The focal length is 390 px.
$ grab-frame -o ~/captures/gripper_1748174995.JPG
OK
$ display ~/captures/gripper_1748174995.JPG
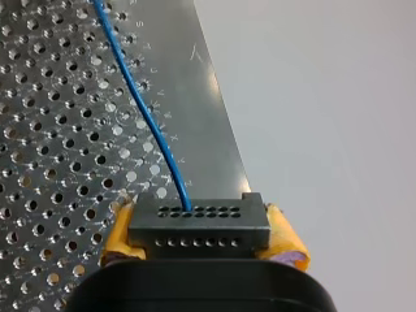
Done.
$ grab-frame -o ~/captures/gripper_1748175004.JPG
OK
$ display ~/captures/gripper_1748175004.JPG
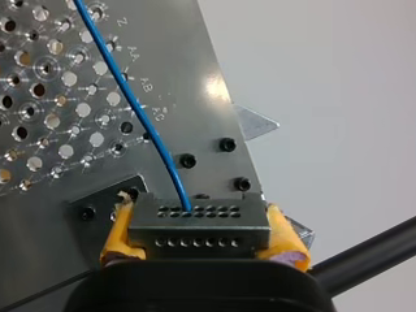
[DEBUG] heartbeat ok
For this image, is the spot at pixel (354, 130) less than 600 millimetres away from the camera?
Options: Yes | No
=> Yes
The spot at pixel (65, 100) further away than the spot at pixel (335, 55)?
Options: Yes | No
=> No
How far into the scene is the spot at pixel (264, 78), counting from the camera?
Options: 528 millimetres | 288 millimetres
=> 288 millimetres
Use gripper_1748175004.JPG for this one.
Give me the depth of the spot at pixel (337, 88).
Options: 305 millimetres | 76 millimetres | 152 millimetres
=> 305 millimetres
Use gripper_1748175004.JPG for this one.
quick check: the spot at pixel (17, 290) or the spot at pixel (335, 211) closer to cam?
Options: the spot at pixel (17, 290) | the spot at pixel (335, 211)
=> the spot at pixel (17, 290)
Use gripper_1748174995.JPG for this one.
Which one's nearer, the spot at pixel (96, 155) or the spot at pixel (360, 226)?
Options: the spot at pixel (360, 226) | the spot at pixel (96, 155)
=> the spot at pixel (96, 155)
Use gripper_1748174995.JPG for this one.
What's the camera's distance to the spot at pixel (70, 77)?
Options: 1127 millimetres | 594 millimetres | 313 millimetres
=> 313 millimetres
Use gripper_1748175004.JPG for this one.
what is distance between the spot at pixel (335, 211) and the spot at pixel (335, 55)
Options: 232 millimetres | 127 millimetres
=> 127 millimetres
